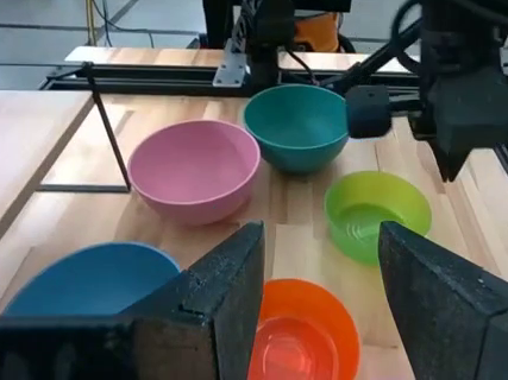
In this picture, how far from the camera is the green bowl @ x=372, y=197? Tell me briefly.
I'd estimate 48.6 centimeters.
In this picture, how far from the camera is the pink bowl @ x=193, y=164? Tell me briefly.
I'd estimate 50.0 centimeters.
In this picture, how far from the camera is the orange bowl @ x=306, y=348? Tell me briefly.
I'd estimate 35.4 centimeters.
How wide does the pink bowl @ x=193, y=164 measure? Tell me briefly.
14.2 centimeters wide.
